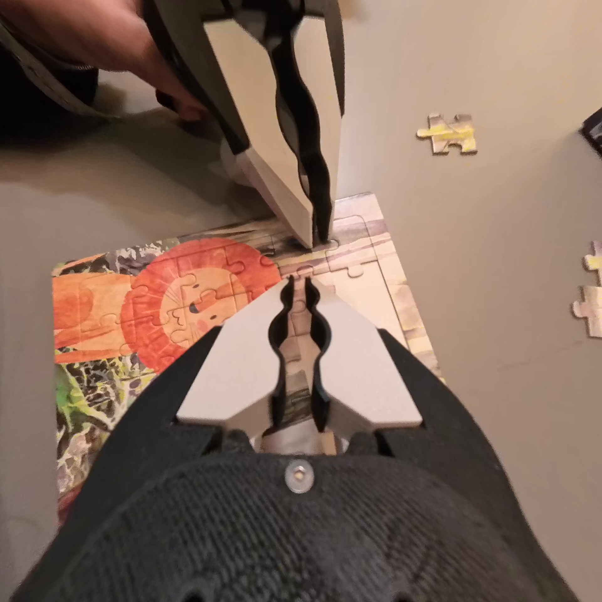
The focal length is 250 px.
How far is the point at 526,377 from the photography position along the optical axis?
144 millimetres

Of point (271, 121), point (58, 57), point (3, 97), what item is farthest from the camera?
point (3, 97)

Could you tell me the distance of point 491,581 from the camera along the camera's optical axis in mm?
38

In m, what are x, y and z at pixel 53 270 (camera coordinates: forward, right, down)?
(0.163, -0.159, -0.020)

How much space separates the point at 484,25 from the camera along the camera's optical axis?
20.9 cm

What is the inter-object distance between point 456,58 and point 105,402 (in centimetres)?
34.9

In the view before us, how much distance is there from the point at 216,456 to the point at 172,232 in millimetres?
156

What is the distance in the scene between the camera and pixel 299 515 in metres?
0.045

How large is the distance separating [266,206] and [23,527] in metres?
0.220

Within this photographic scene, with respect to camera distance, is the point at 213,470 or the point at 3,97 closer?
the point at 213,470

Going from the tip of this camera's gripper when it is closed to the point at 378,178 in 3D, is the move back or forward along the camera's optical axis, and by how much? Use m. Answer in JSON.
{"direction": "forward", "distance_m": 0.024}

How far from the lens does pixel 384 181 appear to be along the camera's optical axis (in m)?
0.176

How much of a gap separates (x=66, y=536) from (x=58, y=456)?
13.4 centimetres

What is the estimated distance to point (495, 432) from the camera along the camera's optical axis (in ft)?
0.449

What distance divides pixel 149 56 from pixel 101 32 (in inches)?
1.04

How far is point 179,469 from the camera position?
5.1 centimetres

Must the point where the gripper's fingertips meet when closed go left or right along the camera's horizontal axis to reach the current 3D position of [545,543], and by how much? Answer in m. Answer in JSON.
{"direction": "right", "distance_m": 0.120}

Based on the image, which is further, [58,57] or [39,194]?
[39,194]

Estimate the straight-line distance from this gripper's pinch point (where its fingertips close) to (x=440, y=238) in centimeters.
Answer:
9.6

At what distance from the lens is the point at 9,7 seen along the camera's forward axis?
125 mm

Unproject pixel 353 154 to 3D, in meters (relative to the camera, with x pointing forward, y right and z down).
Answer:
(0.182, 0.038, -0.106)

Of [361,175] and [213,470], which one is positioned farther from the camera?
[361,175]

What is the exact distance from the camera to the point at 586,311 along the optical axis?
0.151 metres

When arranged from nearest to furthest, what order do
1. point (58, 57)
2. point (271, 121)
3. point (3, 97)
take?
point (271, 121), point (58, 57), point (3, 97)

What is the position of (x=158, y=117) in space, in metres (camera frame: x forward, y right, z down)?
(0.192, -0.109, -0.140)

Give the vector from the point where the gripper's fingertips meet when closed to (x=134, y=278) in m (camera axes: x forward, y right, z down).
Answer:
(0.008, -0.106, 0.000)

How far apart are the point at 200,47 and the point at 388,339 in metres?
0.126
